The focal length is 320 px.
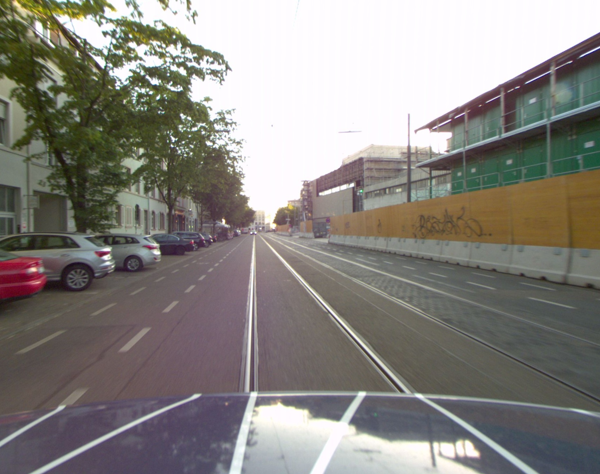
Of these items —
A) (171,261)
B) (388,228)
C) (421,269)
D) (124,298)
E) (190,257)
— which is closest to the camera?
(124,298)

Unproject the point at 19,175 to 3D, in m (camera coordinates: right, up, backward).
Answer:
(-12.57, 2.76, -12.56)

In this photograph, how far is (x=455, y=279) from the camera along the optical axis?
1139 centimetres

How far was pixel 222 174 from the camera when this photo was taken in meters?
22.6

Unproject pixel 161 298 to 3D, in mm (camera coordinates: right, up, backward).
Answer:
(-3568, -1564, -7726)

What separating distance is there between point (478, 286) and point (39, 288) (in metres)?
11.2

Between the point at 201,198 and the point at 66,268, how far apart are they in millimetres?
29652

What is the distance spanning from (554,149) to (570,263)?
30.5 feet

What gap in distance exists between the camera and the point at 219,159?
23919 mm

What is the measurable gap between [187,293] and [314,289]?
3468mm

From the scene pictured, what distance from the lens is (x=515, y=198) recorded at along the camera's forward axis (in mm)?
11686

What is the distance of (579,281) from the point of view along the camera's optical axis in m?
9.62

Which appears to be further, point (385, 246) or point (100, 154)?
point (385, 246)

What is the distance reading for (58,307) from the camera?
663 cm

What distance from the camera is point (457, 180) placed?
22694 mm

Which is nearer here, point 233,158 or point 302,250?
point 233,158

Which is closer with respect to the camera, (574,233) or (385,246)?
(574,233)

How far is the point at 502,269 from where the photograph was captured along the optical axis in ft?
40.0

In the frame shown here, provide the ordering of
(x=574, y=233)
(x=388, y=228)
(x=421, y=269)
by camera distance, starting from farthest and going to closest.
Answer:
(x=388, y=228), (x=421, y=269), (x=574, y=233)

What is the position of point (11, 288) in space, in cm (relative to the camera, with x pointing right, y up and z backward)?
(-538, -95, -523)

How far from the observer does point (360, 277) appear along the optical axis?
11.2 metres

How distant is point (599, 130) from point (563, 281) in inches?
350

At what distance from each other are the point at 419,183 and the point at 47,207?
198 feet
